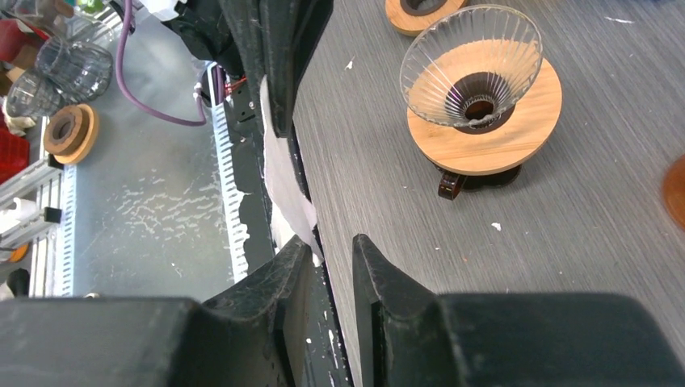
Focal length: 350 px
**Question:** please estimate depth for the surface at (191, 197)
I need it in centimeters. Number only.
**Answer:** 52.9

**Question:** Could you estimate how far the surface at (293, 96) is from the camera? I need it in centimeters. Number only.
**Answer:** 17.3

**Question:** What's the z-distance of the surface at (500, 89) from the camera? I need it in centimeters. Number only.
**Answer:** 28.1

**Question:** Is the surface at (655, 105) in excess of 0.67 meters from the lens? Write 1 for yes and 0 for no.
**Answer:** 0

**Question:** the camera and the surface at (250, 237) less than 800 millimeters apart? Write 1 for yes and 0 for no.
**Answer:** 1

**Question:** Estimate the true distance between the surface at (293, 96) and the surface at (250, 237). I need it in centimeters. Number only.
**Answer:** 32.4

